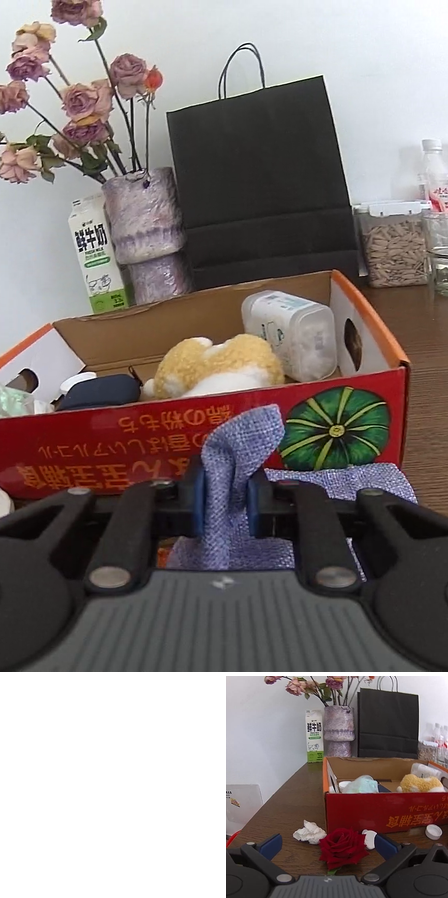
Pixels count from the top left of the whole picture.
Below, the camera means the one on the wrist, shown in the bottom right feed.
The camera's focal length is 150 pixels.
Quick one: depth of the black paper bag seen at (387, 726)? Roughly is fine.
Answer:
That's 0.52 m.
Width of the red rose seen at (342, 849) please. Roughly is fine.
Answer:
Approximately 0.05 m.
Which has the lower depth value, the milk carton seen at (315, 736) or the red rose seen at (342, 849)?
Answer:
The closer one is the red rose.
